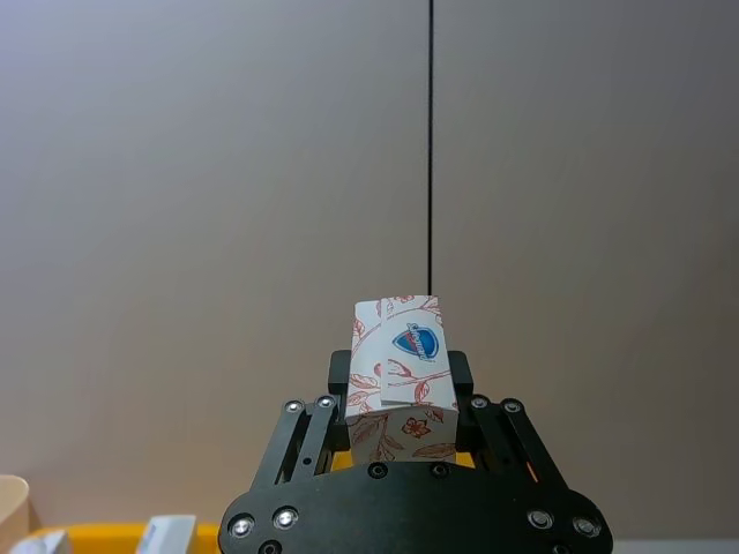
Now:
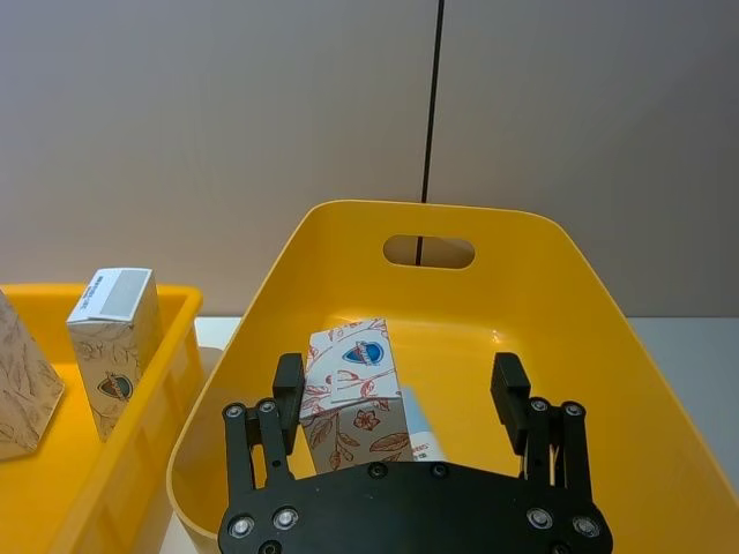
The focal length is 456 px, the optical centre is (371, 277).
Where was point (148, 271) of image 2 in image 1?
[192, 518]
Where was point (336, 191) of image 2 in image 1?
hidden
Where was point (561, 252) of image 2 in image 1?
hidden
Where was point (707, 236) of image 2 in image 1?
[694, 457]
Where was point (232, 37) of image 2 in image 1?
[273, 318]
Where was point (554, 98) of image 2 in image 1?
[528, 351]
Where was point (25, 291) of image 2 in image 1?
[84, 532]
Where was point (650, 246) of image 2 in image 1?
[642, 468]
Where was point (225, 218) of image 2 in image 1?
[259, 454]
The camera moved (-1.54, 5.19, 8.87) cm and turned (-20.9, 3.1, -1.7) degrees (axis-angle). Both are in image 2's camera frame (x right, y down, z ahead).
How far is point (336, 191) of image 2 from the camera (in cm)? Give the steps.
Same point in image 1: hidden, so can't triangulate
Estimated depth ≈ 38.0 cm
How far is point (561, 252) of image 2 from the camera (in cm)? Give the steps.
Same point in image 1: hidden, so can't triangulate
Estimated depth ≈ 34.1 cm
